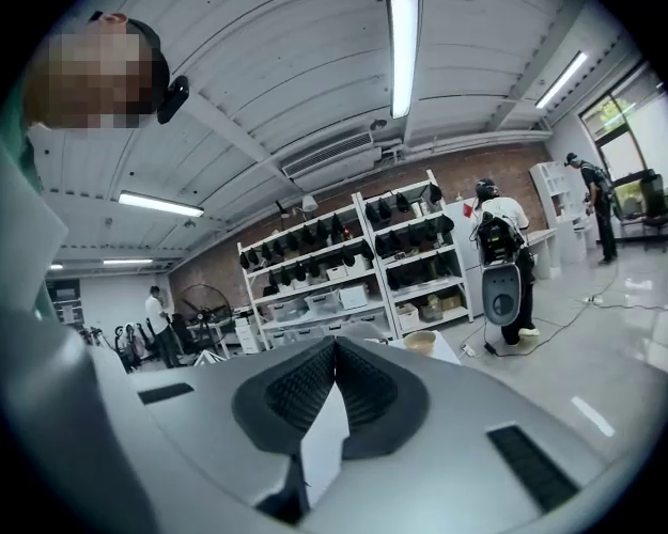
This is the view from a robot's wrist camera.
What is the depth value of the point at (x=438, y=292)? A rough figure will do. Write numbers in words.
Two hundred twenty-nine centimetres.
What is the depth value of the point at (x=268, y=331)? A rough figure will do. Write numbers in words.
Two hundred eighty-three centimetres.
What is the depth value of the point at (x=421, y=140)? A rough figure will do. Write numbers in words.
Two hundred thirty-eight centimetres.
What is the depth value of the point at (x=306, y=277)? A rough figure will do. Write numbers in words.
Two hundred fifty centimetres.
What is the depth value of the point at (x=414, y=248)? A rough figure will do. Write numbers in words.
Two hundred nineteen centimetres.
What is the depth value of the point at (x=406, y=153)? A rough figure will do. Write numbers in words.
Two hundred thirty-six centimetres.
